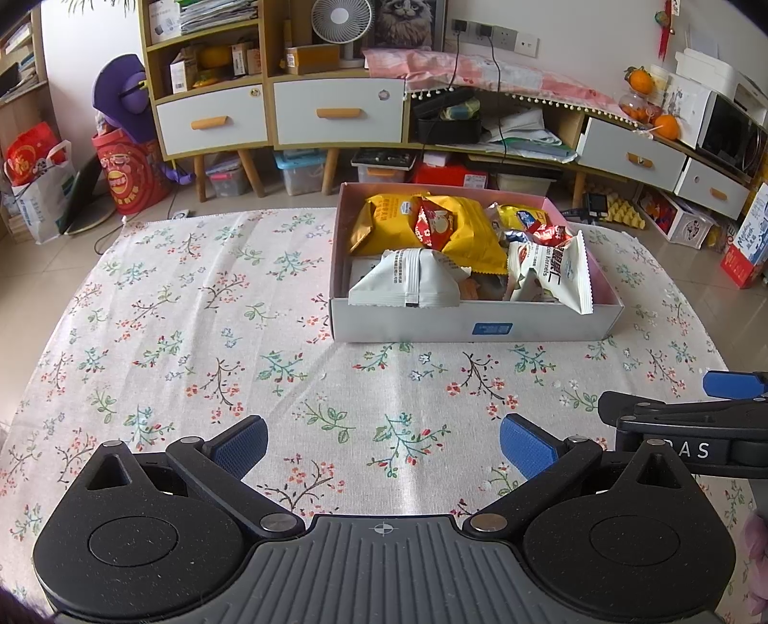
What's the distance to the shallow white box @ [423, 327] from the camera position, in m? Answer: 0.272 m
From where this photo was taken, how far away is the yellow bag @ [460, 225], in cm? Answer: 30.7 cm
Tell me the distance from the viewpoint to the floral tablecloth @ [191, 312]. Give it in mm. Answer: 308 mm
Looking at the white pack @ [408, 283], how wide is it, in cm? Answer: 4.1 cm
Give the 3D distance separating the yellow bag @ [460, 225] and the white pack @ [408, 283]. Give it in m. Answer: 0.103 m
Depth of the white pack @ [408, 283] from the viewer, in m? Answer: 0.243 m
